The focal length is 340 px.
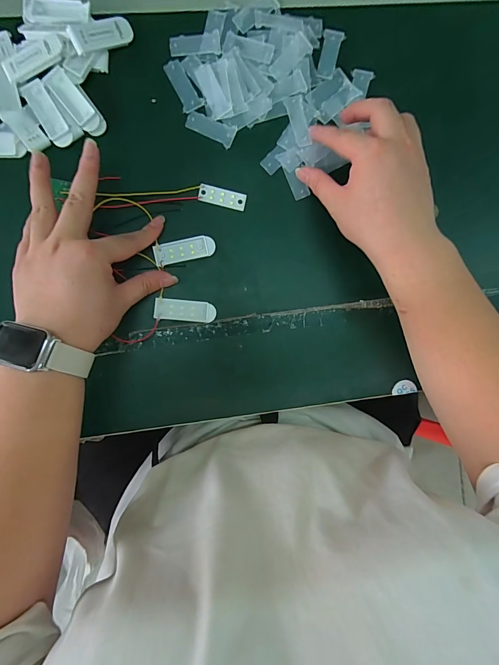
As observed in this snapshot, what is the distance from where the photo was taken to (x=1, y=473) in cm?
23.3

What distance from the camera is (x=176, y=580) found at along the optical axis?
0.208 metres

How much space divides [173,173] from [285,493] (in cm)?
30.6

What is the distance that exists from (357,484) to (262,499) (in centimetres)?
8.3

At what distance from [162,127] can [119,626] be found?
1.261 feet

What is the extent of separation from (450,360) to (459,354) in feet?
0.034

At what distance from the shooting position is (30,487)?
248 mm

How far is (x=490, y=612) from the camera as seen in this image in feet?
0.535

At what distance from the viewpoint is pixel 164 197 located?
0.332 m

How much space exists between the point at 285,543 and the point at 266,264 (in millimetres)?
239

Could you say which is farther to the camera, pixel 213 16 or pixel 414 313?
pixel 213 16

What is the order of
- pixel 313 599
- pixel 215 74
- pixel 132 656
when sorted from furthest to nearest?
1. pixel 215 74
2. pixel 313 599
3. pixel 132 656

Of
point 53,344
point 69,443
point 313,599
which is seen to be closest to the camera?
point 313,599

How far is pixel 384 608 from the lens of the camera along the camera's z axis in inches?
6.90

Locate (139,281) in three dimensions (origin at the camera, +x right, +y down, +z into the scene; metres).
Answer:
(-0.100, -0.047, 0.311)

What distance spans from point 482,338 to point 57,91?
0.427 metres

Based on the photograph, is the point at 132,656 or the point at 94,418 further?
the point at 94,418

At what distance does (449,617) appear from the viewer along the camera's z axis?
0.539ft

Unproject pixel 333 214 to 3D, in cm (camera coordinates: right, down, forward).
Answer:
(7.7, -10.7, 31.1)

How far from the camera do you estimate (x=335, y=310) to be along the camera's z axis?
13.88 inches

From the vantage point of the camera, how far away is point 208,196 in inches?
13.25

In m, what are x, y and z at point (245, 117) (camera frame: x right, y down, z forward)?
(-0.004, -0.208, 0.332)

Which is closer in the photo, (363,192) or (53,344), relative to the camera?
(53,344)
